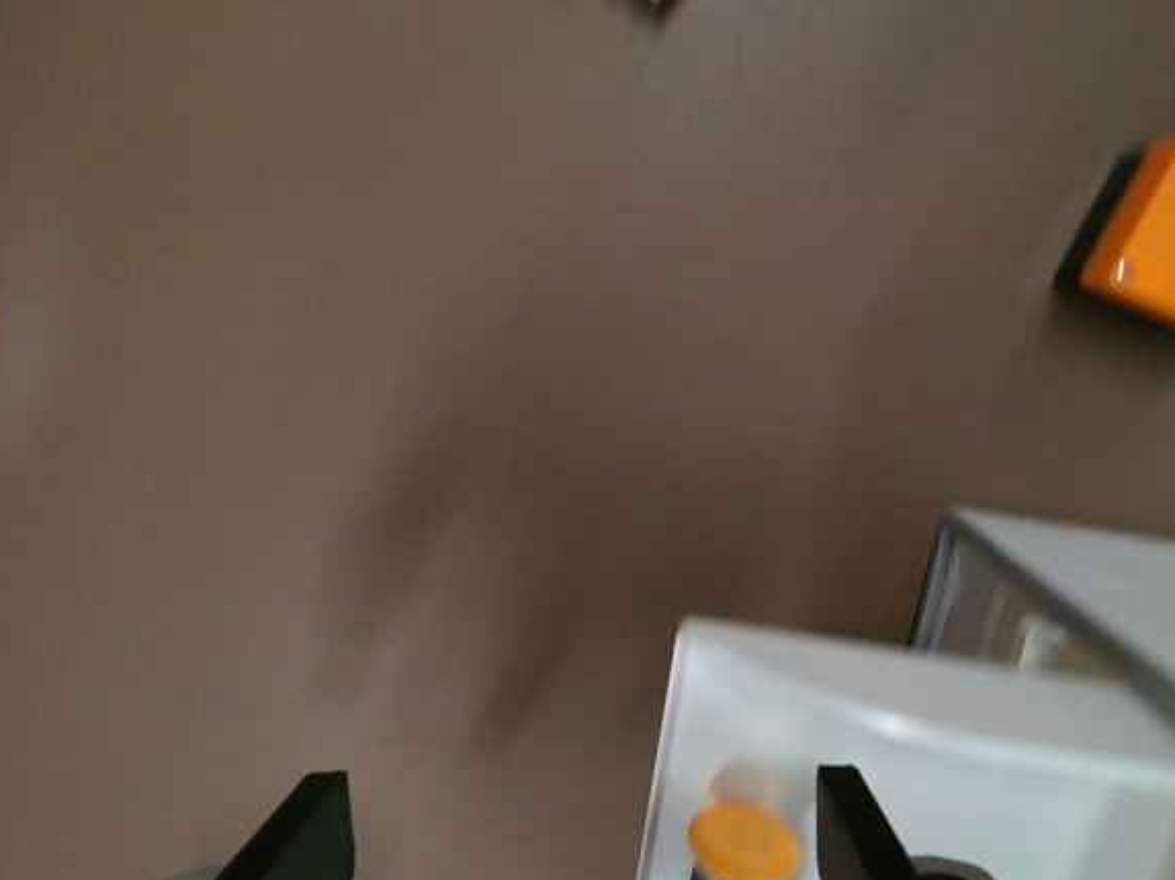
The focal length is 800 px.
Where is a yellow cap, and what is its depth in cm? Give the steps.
Position in the image: (748, 850)
Endpoints: (690, 845), (799, 845)
Apparent span = 799 - 690 = 109 px
Real span: about 3.6 cm
Distance from the camera = focal length * real span / apparent span = 800 * 3.6 / 109 = 26.4 cm
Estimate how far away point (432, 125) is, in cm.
43.9
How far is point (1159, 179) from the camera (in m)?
0.368
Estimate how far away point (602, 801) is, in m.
0.547
